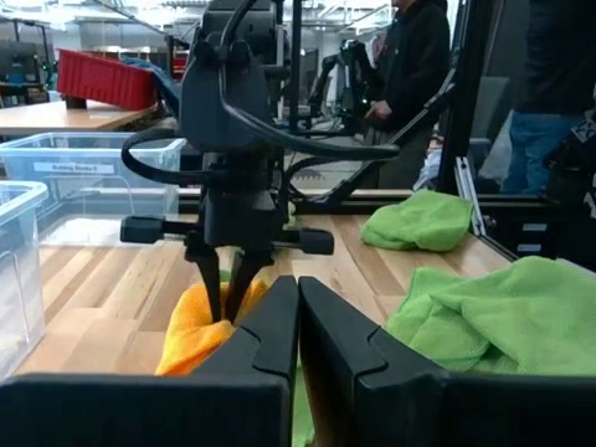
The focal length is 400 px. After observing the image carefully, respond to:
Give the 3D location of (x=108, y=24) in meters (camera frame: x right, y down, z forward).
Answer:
(-1.887, -1.986, 3.848)

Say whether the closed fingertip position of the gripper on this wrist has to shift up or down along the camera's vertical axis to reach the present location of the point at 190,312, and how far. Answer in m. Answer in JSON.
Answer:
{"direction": "down", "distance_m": 0.055}

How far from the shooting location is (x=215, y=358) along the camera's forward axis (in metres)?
0.061

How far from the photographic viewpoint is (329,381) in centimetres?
7.4

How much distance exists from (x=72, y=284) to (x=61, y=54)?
1.845 meters

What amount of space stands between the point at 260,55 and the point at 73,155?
34.1cm

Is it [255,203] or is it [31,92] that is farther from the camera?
[31,92]

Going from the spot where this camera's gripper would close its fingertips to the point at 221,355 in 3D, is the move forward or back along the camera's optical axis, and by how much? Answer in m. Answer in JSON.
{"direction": "back", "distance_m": 0.047}

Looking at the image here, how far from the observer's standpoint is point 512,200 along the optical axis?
82.9 centimetres

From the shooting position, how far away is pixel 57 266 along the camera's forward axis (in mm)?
518

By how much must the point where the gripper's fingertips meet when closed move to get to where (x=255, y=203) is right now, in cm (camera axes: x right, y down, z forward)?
(-3.2, -3.5, 17.6)

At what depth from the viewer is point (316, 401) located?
8.3 cm

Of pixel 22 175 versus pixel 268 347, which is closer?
pixel 268 347

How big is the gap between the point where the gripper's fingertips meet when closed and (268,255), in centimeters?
22.7

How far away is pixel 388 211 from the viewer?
681mm

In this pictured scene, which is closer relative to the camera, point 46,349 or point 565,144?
point 46,349

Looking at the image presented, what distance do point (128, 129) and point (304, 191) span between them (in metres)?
1.277

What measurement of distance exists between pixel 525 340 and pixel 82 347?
1.249ft

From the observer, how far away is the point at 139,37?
3.863 metres

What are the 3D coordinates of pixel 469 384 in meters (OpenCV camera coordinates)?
(0.015, 0.014, 0.037)

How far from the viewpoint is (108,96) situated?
6.159 ft

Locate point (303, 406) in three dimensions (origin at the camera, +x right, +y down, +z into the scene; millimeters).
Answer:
(4, 135, 295)

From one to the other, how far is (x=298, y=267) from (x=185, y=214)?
298 mm

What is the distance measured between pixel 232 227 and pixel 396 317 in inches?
8.93

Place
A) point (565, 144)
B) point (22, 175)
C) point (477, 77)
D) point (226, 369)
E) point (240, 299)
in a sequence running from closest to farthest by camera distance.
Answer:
point (226, 369), point (240, 299), point (22, 175), point (477, 77), point (565, 144)

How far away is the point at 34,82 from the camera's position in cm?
432.9

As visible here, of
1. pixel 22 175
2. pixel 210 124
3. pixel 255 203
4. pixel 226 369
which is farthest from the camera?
pixel 22 175
